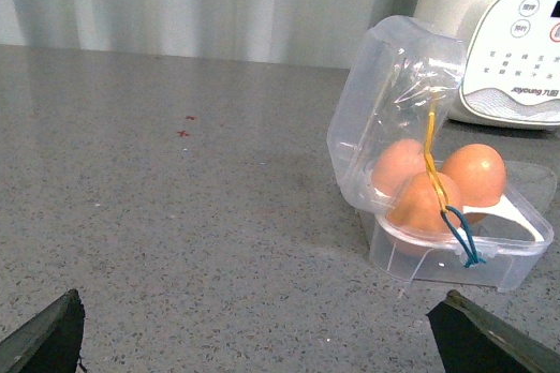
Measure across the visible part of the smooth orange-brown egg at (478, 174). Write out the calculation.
Real span: about 4.2 cm
Edge pixels: (460, 149), (498, 202)
Span in pixels = sqrt((498 - 460)^2 + (202 - 149)^2) = 65 px
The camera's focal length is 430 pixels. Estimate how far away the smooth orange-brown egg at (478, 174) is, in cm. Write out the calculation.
Depth = focal length * real span / span in pixels = 430 * 4.2 / 65 = 27.8 cm
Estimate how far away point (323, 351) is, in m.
0.213
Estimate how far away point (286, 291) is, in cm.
24.8
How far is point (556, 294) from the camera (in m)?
0.257
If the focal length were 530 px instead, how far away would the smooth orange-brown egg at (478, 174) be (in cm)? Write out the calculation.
Depth = focal length * real span / span in pixels = 530 * 4.2 / 65 = 34.2 cm
